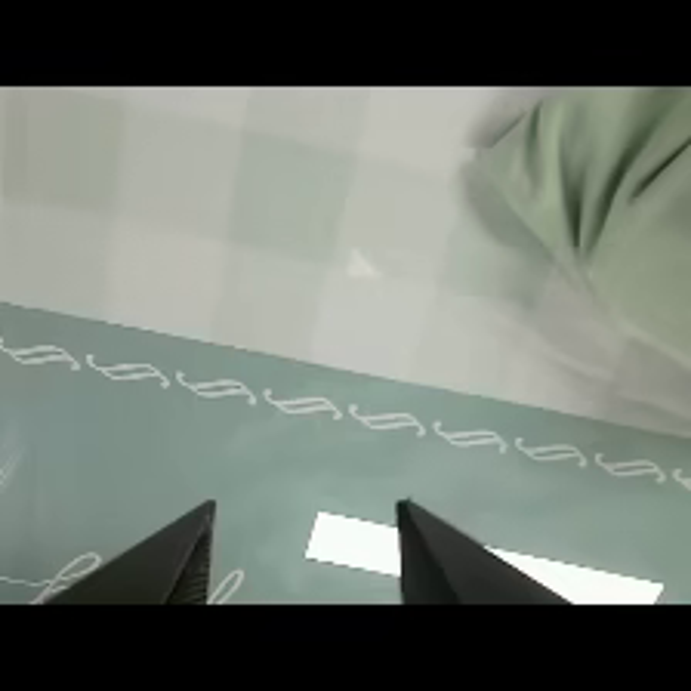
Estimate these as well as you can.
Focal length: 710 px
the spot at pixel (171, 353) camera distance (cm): 28.2
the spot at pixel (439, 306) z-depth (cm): 27.2
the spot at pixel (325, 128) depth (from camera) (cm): 24.3
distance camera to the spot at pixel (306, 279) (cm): 26.7
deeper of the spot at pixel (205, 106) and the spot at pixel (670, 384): spot at pixel (670, 384)
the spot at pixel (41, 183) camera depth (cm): 25.2
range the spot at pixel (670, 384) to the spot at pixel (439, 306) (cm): 10.2
